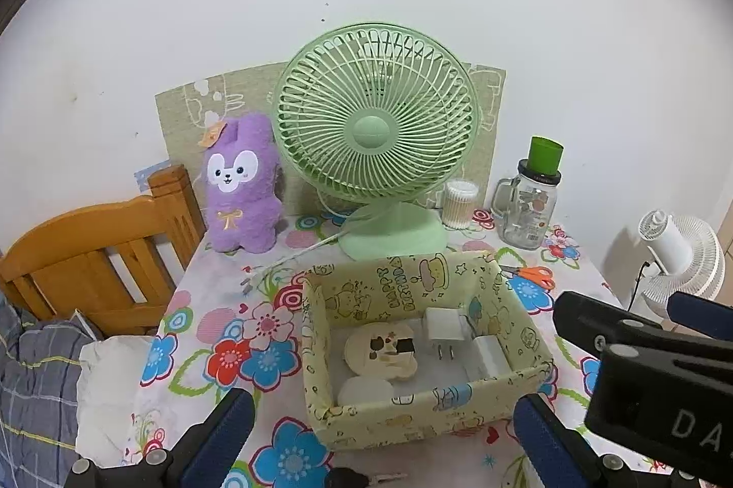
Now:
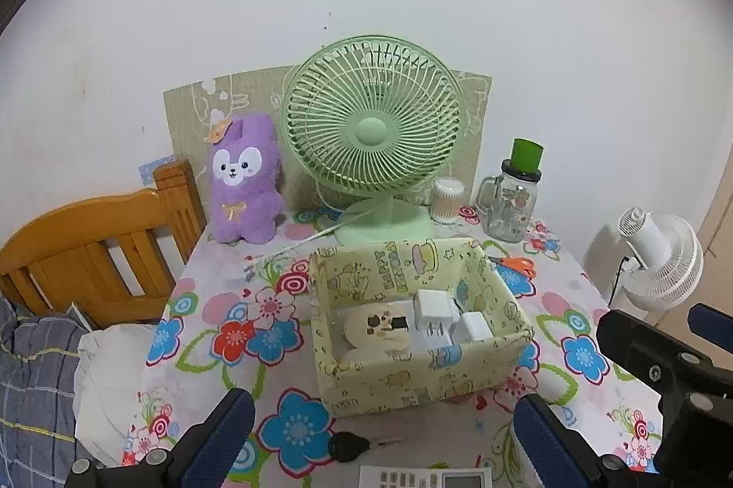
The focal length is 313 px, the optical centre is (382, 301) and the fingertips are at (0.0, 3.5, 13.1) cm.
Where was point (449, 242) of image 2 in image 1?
[460, 256]
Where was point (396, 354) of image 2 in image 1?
[397, 394]
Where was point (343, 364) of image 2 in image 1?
[335, 409]
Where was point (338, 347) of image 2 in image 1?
[338, 374]
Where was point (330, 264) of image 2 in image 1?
[327, 283]
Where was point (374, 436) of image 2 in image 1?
[374, 472]
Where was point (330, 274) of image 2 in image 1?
[328, 294]
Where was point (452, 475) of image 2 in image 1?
out of view
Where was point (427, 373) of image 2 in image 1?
[432, 414]
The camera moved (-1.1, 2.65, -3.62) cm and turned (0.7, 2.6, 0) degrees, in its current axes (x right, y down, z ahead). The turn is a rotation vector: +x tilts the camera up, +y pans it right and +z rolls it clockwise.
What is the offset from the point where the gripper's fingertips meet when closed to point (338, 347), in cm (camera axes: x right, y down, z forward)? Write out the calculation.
Same point in image 1: (338, 374)
Lens distortion: small
Without the rotation = (338, 374) rotated by (-0.7, -2.6, 0) degrees = (323, 379)
Disparity in y = 379 − 347 = 32 px
Pixels from centre = 379 − 301 = 78 px
Depth = (focal length × move down − pixels from centre × move ahead) / disparity = (313 × 2.65 − 78 × (-3.62)) / 32 = (829.45 − (-282.36)) / 32 = 1111.81 / 32 = 34.7 cm
Right of the camera = (x − centre x) × depth / focal length = (338 − 382) × 34.7 / 313 = -4.9 cm
Down from the camera = (y − centre y) × depth / focal length = (347 − 301) × 34.7 / 313 = 5.1 cm
Offset = (right, down, depth) − fingertips = (-4.9, 5.1, 34.7) − (0.0, 3.5, 13.1) = (-4.9, 1.6, 21.6) cm
Would the fingertips close on that exact spot? no
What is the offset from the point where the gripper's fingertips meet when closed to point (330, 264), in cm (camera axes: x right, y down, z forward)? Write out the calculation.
Same point in image 1: (327, 283)
Lens distortion: small
Without the rotation = (327, 283) rotated by (-0.7, -2.6, 0) degrees = (312, 287)
Disparity in y = 287 − 264 = 23 px
Pixels from centre = 287 − 301 = -14 px
Depth = (focal length × move down − pixels from centre × move ahead) / disparity = (313 × 2.65 − (-14) × (-3.62)) / 23 = (829.45 − 50.68) / 23 = 778.77 / 23 = 33.9 cm
Right of the camera = (x − centre x) × depth / focal length = (330 − 382) × 33.9 / 313 = -5.6 cm
Down from the camera = (y − centre y) × depth / focal length = (264 − 301) × 33.9 / 313 = -4.0 cm
Offset = (right, down, depth) − fingertips = (-5.6, -4.0, 33.9) − (0.0, 3.5, 13.1) = (-5.6, -7.5, 20.8) cm
Would the fingertips close on that exact spot? no
